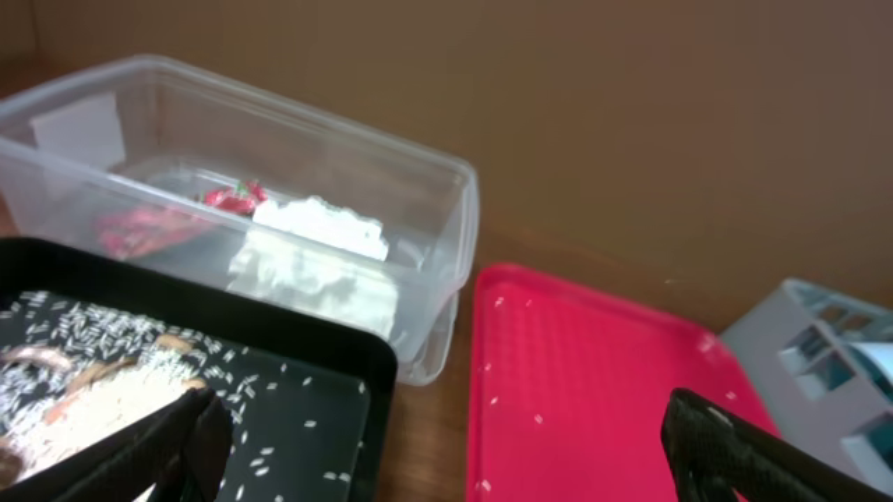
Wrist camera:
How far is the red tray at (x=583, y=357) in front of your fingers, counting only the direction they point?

About 26.9 centimetres.

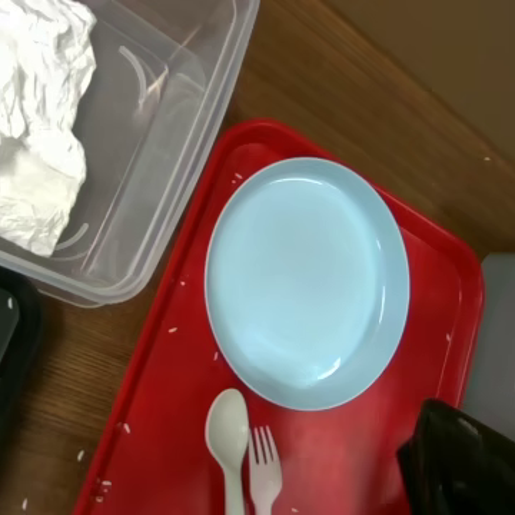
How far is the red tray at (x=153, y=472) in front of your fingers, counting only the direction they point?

About 13.8 centimetres.

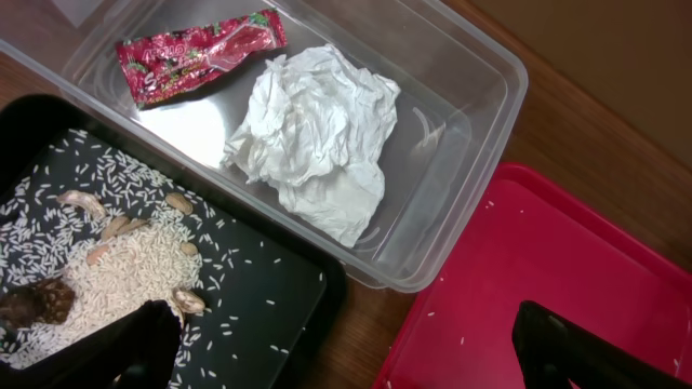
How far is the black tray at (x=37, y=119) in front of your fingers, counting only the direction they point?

About 18.3 centimetres.

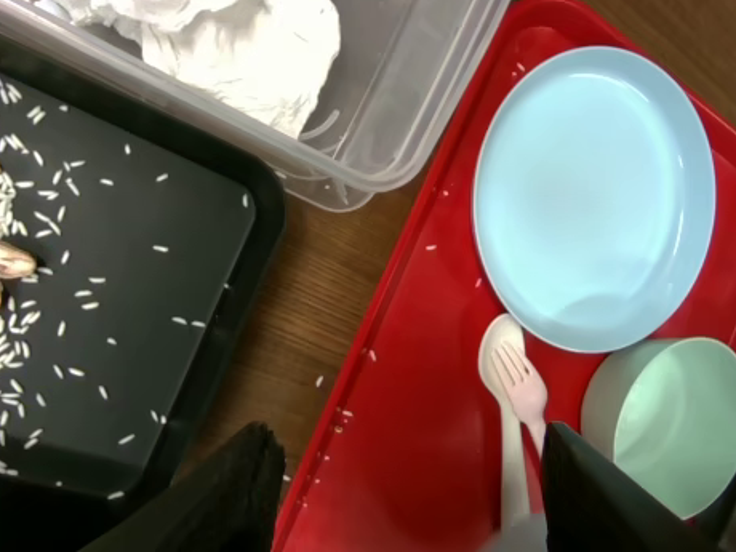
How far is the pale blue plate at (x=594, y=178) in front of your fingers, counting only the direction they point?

About 25.3 centimetres.

